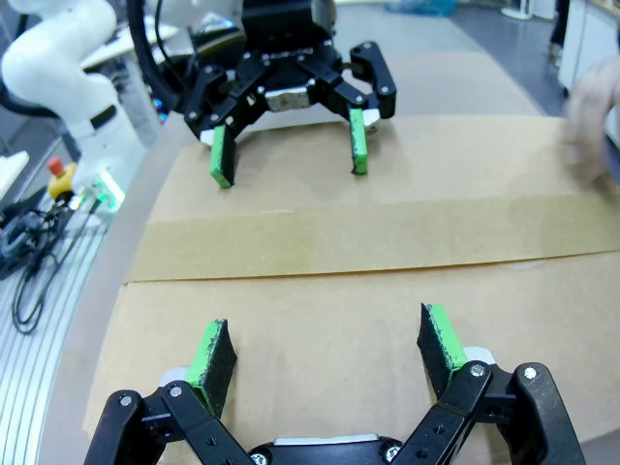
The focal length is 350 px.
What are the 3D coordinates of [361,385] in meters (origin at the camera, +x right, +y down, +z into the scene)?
(0.021, 0.059, 0.134)

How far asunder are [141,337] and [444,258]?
159 mm

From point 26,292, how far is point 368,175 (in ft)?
2.27

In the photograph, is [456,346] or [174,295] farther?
[174,295]

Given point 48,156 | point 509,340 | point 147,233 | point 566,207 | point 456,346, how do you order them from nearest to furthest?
point 456,346 < point 509,340 < point 566,207 < point 147,233 < point 48,156

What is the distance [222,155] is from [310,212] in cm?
7.3

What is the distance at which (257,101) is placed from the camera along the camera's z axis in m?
0.25

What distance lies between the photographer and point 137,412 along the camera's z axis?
83 millimetres

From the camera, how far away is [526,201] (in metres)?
0.19

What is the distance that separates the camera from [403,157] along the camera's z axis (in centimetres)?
22.6

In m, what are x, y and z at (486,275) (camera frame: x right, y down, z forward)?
(0.086, 0.018, 0.157)

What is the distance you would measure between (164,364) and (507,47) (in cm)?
335.5

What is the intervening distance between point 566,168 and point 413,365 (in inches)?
7.25

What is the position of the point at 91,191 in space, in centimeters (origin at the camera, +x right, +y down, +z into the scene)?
(-42.1, -9.2, 57.9)

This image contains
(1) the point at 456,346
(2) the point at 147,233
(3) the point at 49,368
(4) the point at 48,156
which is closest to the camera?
(1) the point at 456,346

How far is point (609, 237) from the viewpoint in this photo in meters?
0.15

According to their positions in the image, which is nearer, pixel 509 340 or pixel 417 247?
pixel 509 340

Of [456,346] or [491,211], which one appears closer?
[456,346]

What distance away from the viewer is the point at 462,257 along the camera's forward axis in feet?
0.54

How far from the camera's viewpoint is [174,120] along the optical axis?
531 millimetres

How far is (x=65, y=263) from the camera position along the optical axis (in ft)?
1.83

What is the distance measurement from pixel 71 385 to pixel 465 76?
2.274 ft

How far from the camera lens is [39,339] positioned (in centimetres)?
45.4
